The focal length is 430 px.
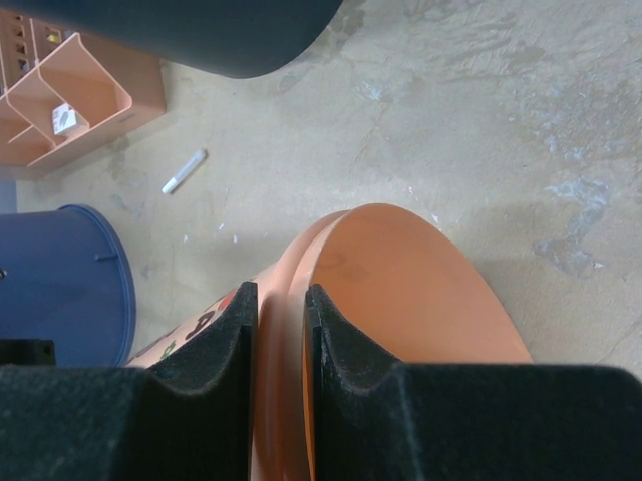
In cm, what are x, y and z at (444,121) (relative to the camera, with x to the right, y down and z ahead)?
(8.4, -8.1, 30.5)

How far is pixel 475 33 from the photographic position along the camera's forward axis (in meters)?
0.290

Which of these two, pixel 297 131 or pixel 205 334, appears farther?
pixel 297 131

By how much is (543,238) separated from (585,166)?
1.88 inches

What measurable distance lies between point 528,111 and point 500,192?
0.052 meters

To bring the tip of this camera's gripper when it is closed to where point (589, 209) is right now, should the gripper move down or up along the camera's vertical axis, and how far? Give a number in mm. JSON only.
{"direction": "up", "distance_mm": 36}

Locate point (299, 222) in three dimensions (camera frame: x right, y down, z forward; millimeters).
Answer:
(-19, -15, 373)

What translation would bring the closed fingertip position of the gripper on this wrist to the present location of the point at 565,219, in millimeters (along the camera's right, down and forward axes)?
(160, -30, 123)

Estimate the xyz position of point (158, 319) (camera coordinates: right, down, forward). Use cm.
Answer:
(-18.7, 9.1, 48.4)

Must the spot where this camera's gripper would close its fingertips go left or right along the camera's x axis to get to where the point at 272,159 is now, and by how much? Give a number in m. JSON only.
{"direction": "left", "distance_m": 0.031}

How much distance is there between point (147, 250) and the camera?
48.6 cm

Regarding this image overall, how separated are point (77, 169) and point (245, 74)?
12.35 inches

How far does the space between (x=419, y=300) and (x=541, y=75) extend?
0.526ft

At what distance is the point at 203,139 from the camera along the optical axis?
42.8 centimetres

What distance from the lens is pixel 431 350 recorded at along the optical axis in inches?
8.97

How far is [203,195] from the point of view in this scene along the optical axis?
1.417 feet

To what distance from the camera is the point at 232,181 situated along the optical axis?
41.1cm

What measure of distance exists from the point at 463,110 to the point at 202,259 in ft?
0.922

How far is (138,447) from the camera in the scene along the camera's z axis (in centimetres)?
3.3

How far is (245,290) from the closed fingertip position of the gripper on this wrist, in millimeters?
19

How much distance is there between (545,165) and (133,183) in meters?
0.417

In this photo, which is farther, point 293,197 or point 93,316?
point 93,316

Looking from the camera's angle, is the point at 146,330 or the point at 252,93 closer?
the point at 252,93

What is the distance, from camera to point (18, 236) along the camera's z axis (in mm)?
442

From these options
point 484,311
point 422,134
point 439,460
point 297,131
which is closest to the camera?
point 439,460

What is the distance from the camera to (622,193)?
256 mm

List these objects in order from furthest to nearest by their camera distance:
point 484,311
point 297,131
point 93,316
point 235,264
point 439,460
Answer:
point 93,316, point 235,264, point 297,131, point 484,311, point 439,460
